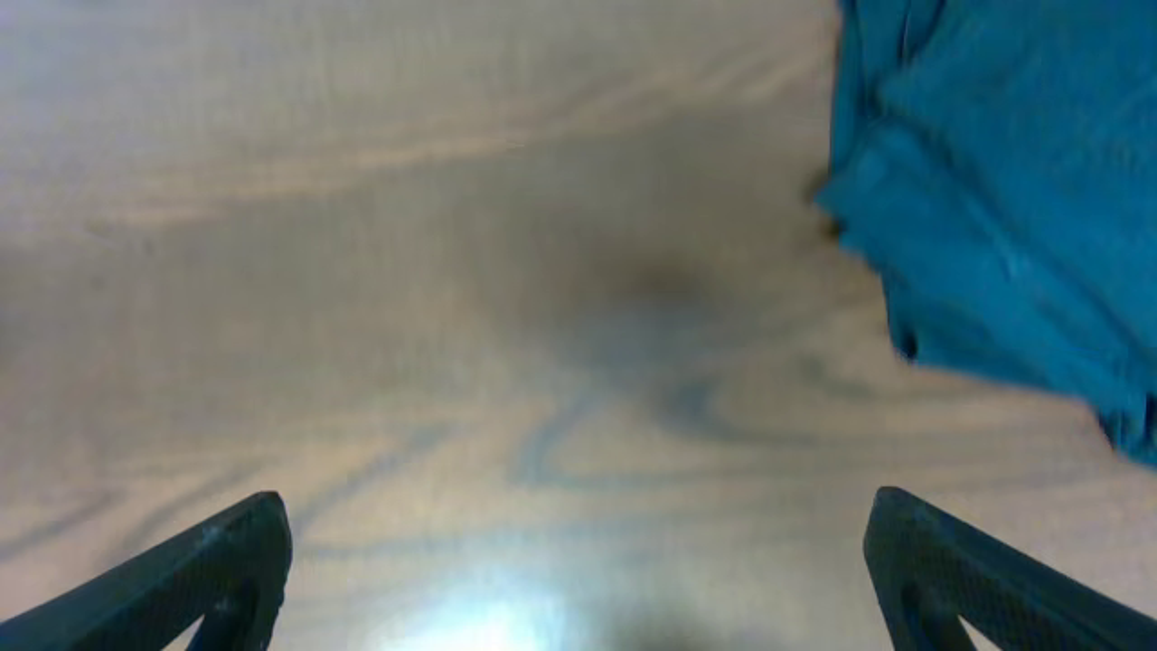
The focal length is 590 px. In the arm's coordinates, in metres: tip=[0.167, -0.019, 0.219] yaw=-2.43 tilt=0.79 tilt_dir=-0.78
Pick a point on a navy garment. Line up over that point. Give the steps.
Navy garment: pixel (989, 190)
Going straight down, the gripper lands at: (610, 543)
Gap right in the image ~ 0.202 m
Gap up in the image ~ 0.172 m
Image right, in the arm's axes = (cos(yaw), sin(yaw)) = (cos(-2.43), sin(-2.43)) = (-0.757, -0.653)
Image up, in the arm's axes = (-sin(yaw), cos(yaw)) = (0.653, -0.757)
Move = gap right * image right + gap up * image up = 0.202 * (-0.757, -0.653) + 0.172 * (0.653, -0.757) = (-0.041, -0.262) m
New position = tip + move = (0.167, -0.019) + (-0.041, -0.262) = (0.126, -0.281) m
Distance to move = sqrt((-0.041)**2 + (-0.262)**2) = 0.265 m
Lined up before moving (within 0.02 m)? 0.265 >= 0.02, so no
